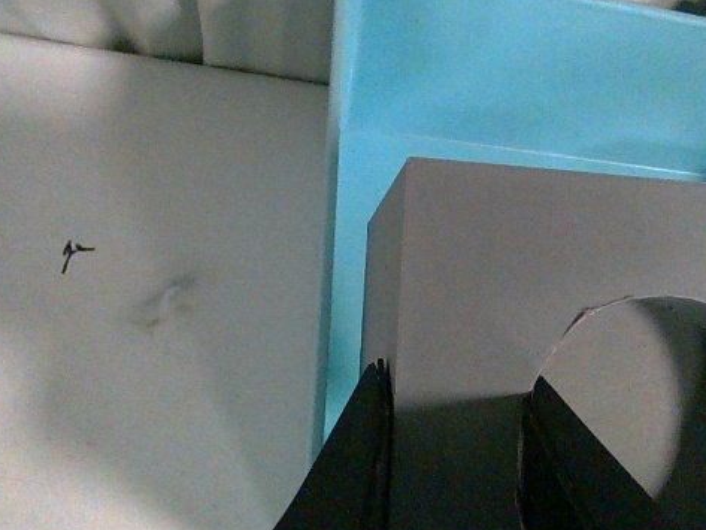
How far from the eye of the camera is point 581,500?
0.070m

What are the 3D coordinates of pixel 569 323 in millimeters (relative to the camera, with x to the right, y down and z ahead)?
(33, 9, 90)

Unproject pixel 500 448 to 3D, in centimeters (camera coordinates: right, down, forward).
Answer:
(2.2, 2.7, 8.7)

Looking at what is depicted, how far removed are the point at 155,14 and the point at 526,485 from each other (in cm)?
27.3

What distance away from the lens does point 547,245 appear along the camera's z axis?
0.091m

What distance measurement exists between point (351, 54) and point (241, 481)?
0.170 metres

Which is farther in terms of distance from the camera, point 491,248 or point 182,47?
point 182,47

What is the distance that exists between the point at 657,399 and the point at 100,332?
0.724 feet

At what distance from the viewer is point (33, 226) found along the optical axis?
26.9cm

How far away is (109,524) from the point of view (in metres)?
0.229

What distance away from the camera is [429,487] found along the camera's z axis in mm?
85

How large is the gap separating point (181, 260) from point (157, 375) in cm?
5.2

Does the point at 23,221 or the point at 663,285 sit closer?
the point at 663,285

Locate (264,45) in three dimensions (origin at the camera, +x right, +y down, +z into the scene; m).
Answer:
(-0.043, -0.108, 0.291)

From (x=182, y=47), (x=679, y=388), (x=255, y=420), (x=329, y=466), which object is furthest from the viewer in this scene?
(x=182, y=47)

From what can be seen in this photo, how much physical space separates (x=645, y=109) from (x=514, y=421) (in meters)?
0.257

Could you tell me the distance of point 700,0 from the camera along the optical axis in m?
0.251

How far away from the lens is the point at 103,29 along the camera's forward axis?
0.969 feet

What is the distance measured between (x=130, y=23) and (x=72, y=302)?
137 millimetres

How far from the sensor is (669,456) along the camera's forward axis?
0.104 m

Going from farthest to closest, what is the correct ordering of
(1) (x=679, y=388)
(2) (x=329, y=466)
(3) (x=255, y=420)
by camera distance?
(3) (x=255, y=420) > (1) (x=679, y=388) > (2) (x=329, y=466)

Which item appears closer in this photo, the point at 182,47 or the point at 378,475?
the point at 378,475

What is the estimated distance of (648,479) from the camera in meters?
0.104
